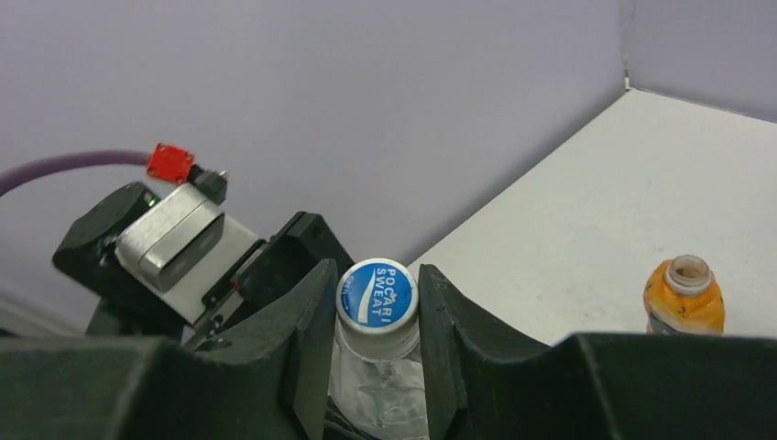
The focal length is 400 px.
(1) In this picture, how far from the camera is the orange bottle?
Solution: roughly 33.7 centimetres
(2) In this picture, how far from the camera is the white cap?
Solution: roughly 12.5 centimetres
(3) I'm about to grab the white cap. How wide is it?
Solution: roughly 2.5 centimetres
